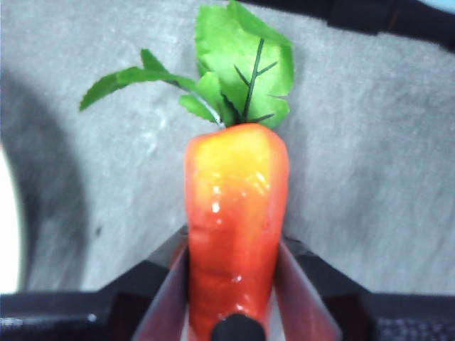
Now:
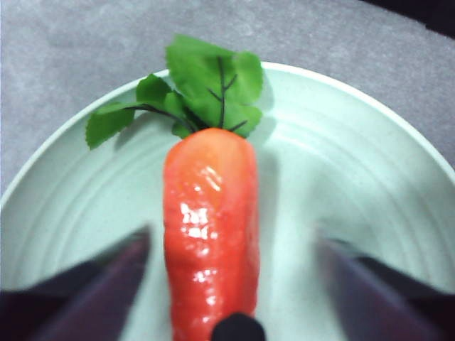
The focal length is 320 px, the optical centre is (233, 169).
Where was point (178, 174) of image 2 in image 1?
moved
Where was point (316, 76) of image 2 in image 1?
out of view
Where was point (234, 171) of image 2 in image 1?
moved
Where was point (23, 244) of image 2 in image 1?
out of view
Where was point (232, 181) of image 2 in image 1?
moved
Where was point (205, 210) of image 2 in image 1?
moved
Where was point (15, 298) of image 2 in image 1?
on the gripper
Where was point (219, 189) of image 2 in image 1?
moved
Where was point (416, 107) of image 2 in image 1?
[29, 54]
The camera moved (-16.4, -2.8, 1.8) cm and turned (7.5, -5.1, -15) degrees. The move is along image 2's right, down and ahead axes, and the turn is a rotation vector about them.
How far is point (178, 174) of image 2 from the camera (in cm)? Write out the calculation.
In image 1: it moved, so can't triangulate
Depth: about 11.8 cm
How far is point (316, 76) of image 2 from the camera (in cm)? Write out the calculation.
In image 1: out of view, so can't triangulate
Depth: about 14.2 cm
